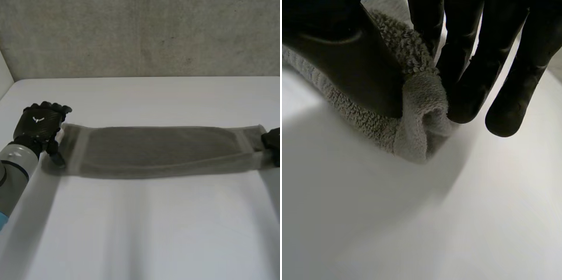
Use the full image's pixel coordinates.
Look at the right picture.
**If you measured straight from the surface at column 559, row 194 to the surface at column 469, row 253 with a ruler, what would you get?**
My estimate is 0.150 m.

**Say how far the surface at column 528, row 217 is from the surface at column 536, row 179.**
0.046 m

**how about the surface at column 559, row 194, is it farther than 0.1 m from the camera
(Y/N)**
Y.

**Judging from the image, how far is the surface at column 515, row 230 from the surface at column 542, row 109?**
0.227 m

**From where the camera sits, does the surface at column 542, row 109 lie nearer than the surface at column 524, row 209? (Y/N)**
N.

